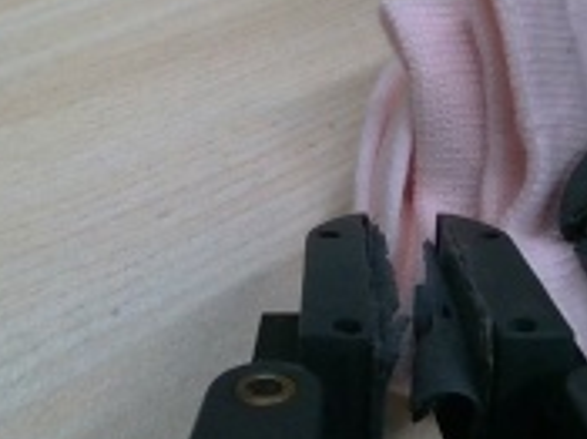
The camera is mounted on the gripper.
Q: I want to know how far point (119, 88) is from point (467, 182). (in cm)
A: Just about 6.8 cm.
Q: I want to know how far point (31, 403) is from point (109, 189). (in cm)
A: Just about 3.8 cm.
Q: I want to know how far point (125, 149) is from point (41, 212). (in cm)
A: Just about 1.9 cm.
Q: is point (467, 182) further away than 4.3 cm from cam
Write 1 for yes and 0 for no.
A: 1
